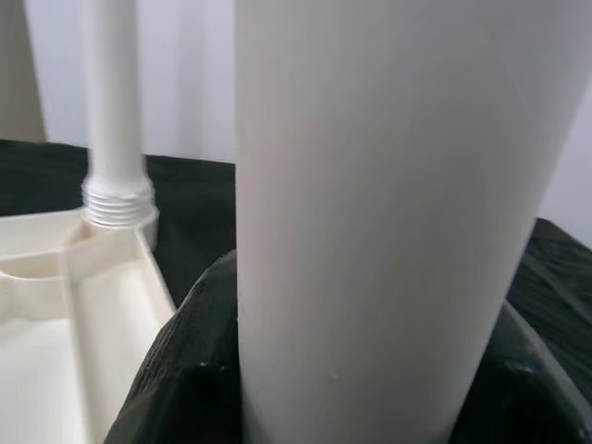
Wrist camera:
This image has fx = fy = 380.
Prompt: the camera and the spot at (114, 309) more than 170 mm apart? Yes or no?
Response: Yes.

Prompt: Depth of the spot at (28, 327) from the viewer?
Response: Approximately 302 mm.

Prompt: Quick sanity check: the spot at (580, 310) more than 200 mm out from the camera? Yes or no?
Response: Yes.

